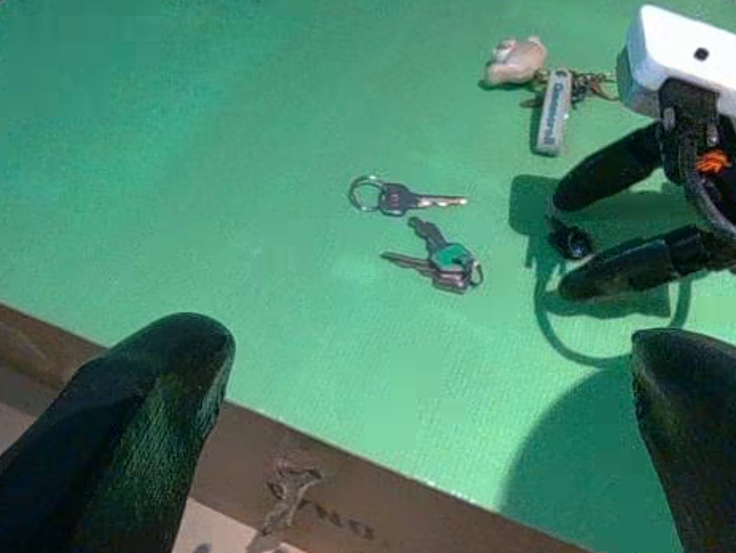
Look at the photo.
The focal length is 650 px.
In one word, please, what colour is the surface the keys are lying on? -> Green
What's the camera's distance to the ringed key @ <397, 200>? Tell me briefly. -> About 15.0 in.
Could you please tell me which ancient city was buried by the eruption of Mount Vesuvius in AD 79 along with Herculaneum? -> Pompeii
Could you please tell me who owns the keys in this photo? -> I can't tell who owns the keys from the photo.
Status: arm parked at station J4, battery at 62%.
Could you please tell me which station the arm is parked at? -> Station J4
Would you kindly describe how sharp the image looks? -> Somewhat soft and grainy
